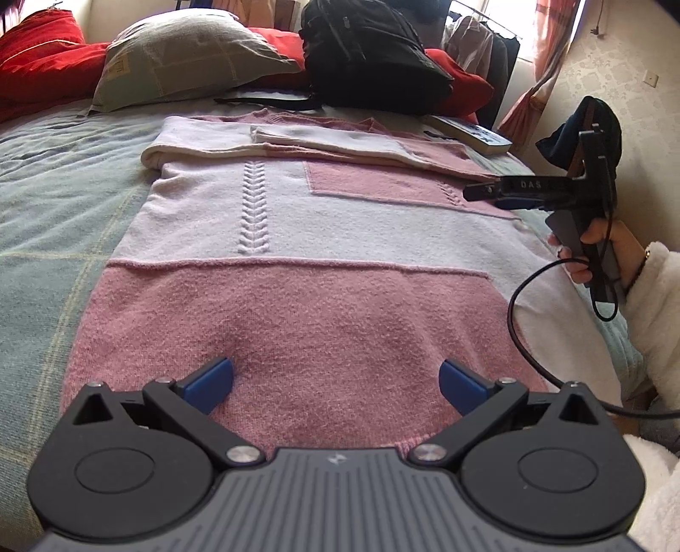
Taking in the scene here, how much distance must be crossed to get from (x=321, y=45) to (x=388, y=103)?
0.210 meters

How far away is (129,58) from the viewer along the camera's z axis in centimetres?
41.9

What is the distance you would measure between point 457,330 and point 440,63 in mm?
1008

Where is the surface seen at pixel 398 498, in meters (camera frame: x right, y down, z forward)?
(0.011, 0.038, 0.047)

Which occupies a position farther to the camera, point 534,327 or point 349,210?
point 349,210

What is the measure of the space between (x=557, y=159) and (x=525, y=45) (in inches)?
50.37

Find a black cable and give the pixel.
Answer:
(511, 316)

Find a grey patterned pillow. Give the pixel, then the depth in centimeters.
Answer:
(178, 55), 45.7 centimeters

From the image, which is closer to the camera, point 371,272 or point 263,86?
point 371,272

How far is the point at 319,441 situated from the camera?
132 mm

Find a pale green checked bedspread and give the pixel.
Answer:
(63, 204)

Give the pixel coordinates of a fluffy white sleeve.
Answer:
(655, 306)

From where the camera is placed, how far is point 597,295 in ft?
0.838

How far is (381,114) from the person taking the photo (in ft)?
2.127

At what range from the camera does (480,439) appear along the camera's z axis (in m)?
0.065

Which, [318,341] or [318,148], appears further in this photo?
[318,148]

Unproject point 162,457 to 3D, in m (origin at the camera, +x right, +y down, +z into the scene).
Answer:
(-0.037, 0.036, 0.052)

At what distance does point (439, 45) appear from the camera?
59.62 inches

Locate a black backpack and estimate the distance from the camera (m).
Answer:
(369, 51), 0.514 m

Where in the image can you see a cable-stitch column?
[253, 204]

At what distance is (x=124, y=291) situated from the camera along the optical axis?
157 mm

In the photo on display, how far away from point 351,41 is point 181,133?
0.428 metres

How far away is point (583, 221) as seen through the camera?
251 millimetres
